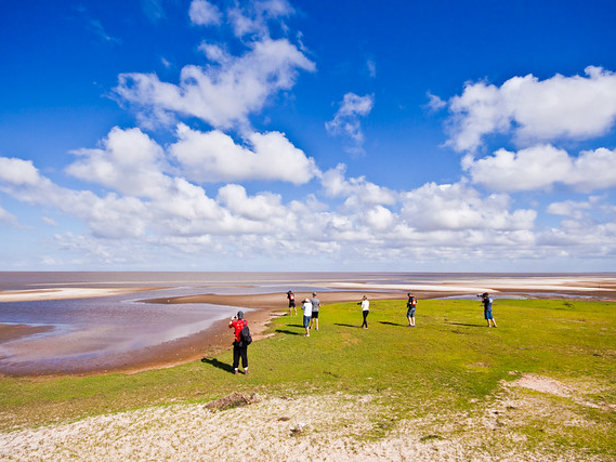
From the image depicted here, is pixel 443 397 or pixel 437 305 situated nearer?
pixel 443 397

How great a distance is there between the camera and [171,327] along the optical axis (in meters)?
37.3

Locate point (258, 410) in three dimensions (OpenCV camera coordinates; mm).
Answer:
(-1882, 6865, 13520)

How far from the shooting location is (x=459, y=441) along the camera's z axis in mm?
10566

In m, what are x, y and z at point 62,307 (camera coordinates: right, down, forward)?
(-37.17, 11.76, 54.48)

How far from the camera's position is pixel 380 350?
73.9 feet

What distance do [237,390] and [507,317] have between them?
30.1m

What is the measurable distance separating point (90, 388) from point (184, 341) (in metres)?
12.9

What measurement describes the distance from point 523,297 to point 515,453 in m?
68.8

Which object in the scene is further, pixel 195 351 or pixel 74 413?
pixel 195 351

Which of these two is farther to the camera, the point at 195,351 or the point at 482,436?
the point at 195,351

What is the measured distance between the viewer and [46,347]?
1120 inches

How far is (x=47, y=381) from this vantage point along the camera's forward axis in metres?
19.4

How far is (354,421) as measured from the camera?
12252 millimetres

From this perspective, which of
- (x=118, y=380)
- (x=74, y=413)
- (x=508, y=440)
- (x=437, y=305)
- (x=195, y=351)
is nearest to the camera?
(x=508, y=440)

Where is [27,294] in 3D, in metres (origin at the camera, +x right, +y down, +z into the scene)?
(-58.97, 13.61, 75.90)

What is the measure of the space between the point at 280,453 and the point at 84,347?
24.4 metres

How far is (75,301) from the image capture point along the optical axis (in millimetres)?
63910

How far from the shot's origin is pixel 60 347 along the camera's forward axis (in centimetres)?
2838

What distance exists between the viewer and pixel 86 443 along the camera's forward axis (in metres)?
11.6

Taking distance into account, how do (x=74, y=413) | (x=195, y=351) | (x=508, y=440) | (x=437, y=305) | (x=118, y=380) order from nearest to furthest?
(x=508, y=440), (x=74, y=413), (x=118, y=380), (x=195, y=351), (x=437, y=305)

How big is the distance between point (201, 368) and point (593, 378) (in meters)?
19.5

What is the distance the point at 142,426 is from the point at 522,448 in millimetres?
12198
